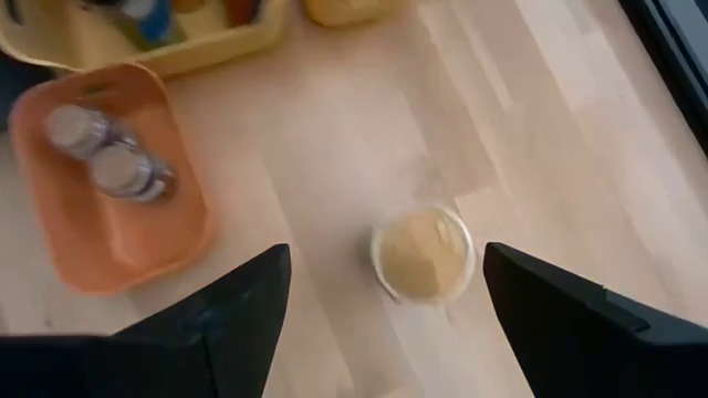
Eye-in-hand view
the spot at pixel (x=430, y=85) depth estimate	347mm
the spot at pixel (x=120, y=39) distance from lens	330mm
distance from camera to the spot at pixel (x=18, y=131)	254mm
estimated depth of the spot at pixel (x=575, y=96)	352mm
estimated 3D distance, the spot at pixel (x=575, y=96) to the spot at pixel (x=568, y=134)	40mm
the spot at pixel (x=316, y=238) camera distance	321mm
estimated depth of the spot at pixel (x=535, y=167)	339mm
